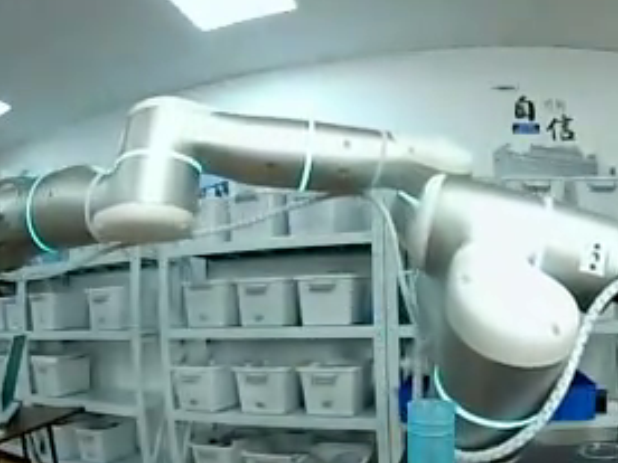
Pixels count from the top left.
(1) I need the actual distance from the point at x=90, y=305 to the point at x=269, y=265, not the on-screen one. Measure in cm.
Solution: approximately 111.6 centimetres
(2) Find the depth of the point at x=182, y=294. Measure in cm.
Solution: approximately 272.6 centimetres
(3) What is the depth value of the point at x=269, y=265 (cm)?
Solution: approximately 269.6 centimetres
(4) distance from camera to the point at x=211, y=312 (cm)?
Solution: approximately 236.3 centimetres
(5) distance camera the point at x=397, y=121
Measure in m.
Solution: approximately 2.716 metres
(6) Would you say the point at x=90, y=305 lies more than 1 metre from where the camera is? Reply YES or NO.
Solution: YES
